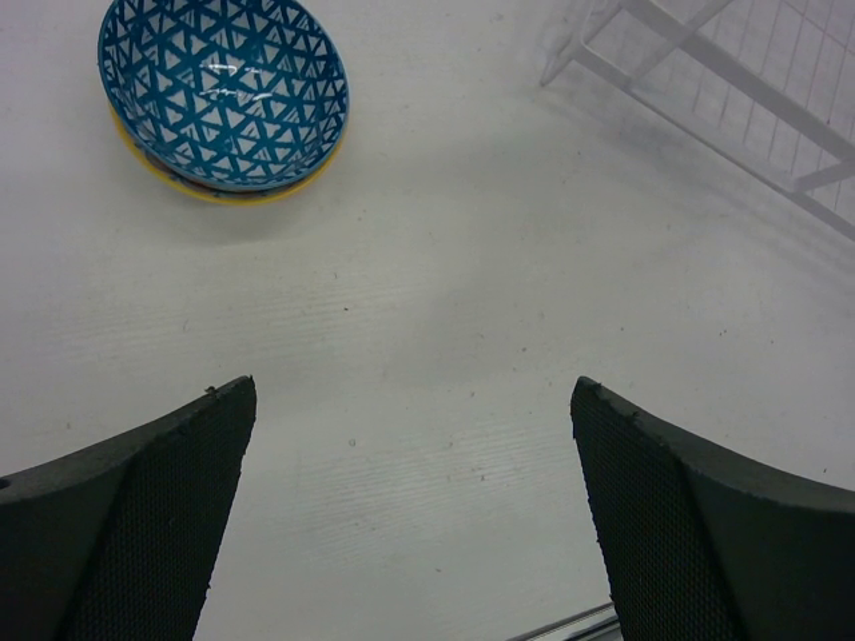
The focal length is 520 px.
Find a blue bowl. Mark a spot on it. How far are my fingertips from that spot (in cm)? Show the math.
Where the fingertips would meet: at (407, 410), depth ≈ 14.8 cm
Blue bowl: at (227, 87), depth ≈ 30.9 cm
Forward = object depth − fingertip depth = 30.9 − 14.8 = 16.1 cm
Right of the fingertips ≈ -11.7 cm
Down from the fingertips ≈ -16.7 cm
Distance = √(forward² + right² + down²) = √(16.1² + (-11.7)² + (-16.7)²) = 26.0 cm
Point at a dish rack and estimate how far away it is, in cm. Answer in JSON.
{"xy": [752, 76], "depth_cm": 32.1}
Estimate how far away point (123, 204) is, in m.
0.30
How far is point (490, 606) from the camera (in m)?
0.34
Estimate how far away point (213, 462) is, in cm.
12.2
